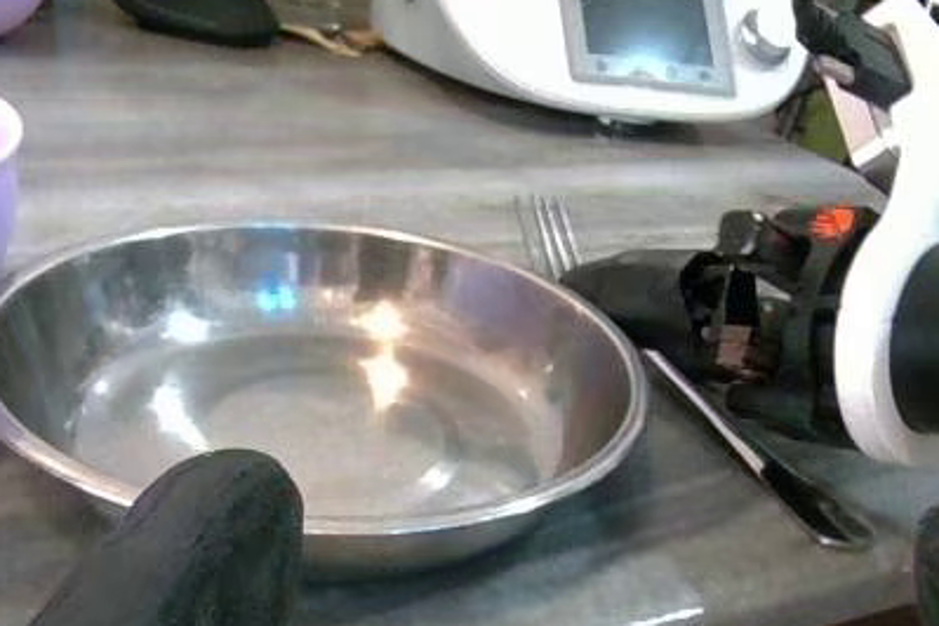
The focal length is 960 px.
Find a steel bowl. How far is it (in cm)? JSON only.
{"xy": [443, 394], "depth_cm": 27.3}
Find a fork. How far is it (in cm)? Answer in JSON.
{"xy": [829, 523], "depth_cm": 24.8}
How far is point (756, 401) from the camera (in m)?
0.269
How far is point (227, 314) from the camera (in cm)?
27.2
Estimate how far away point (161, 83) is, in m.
0.507
